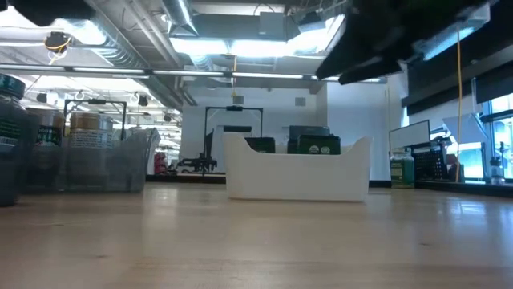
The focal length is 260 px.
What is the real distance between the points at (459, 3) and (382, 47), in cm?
8.1
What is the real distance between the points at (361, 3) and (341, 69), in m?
0.07
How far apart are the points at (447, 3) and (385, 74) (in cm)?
10.6
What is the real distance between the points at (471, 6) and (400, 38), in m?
0.08
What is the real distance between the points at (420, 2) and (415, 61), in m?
0.09
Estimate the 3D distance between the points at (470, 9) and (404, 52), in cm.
9.6
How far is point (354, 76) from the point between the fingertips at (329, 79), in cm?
4.0
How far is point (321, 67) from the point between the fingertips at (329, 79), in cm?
4.1
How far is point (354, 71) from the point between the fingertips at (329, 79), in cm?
4.2
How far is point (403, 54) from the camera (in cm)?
34.3
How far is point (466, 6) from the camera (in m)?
0.23
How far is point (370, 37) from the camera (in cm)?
21.7
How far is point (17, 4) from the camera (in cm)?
26.5
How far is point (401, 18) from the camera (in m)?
0.21
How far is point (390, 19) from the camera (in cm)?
20.7
